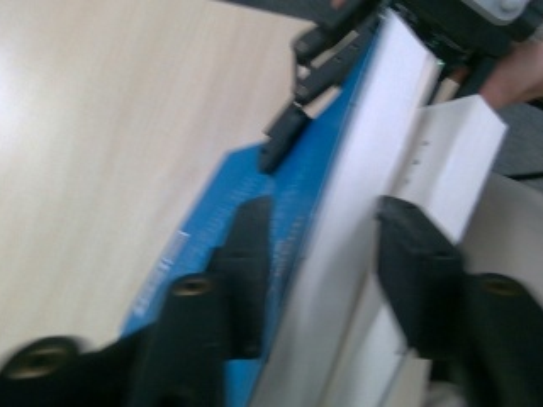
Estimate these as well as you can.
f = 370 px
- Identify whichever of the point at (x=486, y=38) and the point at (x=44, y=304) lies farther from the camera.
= point at (x=44, y=304)
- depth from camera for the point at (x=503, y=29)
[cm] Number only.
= 16.5
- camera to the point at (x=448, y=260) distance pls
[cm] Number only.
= 7.1
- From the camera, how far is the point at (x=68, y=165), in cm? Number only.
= 35.8
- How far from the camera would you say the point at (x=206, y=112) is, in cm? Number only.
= 36.9
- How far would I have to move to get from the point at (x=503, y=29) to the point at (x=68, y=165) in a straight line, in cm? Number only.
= 35.9
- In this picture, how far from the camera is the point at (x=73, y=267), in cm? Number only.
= 32.9
